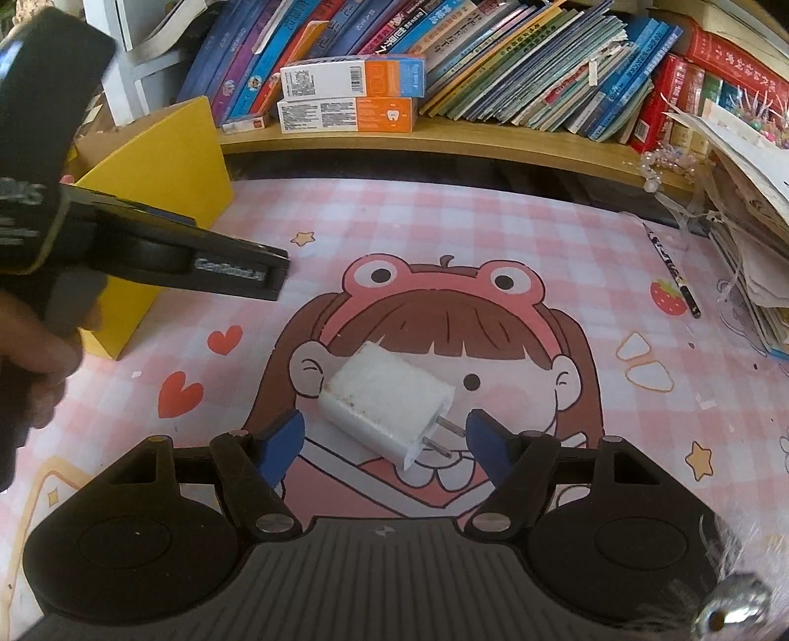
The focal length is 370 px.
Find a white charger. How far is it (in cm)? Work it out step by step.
Position in the image: (387, 407)
Opposite edges: (370, 449), (419, 369)
Apparent size = √((419 − 370)² + (449 − 369)²) = 94 px
Physical size ≈ 4.4 cm
Distance = focal length × physical size ÷ apparent size = 370 × 4.4 ÷ 94 = 17.3 cm
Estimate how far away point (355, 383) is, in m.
0.169
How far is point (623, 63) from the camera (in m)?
0.258
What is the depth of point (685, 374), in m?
0.186
